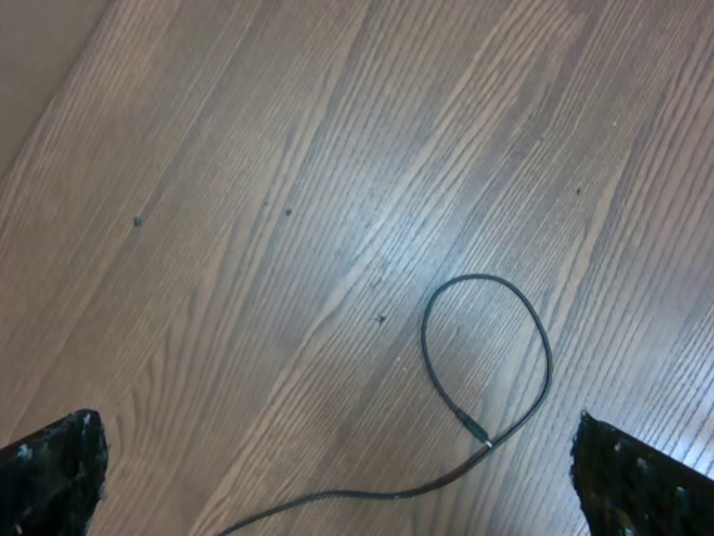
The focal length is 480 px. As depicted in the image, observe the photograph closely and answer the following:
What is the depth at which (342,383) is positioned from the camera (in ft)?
1.457

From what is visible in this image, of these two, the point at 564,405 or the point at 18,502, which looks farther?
the point at 564,405

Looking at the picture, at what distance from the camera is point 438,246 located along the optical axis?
44.7 centimetres

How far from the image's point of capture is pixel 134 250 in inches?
19.05

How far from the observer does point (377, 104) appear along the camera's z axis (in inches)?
18.43

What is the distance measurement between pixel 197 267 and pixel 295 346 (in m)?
0.126

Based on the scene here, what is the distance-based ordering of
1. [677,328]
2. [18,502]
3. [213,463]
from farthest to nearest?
[213,463]
[677,328]
[18,502]

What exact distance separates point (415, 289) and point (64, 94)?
430 millimetres

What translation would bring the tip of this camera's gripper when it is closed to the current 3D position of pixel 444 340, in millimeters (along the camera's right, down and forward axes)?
(81, 31, 342)

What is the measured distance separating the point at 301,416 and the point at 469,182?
0.266m

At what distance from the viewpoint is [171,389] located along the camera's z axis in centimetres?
46.4

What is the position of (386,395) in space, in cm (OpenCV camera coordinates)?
(2.6, 11.5, 43.9)

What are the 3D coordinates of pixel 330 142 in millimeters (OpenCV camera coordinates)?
(-25, -122, 470)

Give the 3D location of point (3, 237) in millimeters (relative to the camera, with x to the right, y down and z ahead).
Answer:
(-378, -33, 505)

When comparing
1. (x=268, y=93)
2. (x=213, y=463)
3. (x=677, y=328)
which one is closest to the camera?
(x=677, y=328)

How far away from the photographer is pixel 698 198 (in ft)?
1.390

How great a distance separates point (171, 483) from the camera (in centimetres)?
45.4

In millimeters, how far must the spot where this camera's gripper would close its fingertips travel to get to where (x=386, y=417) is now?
357

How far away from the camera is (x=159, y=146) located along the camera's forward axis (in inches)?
19.39

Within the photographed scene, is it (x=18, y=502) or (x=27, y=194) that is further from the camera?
(x=27, y=194)

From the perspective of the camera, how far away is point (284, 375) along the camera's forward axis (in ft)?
1.482

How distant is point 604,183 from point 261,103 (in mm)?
334

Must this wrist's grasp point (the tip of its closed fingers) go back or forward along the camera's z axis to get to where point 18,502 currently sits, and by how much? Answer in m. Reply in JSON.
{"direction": "back", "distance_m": 0.026}

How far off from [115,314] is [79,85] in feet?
0.829

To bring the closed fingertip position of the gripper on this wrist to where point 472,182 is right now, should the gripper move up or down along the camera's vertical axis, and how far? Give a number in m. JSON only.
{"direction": "up", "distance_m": 0.113}

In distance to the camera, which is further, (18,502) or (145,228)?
(145,228)

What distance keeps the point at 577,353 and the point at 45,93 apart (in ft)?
1.948
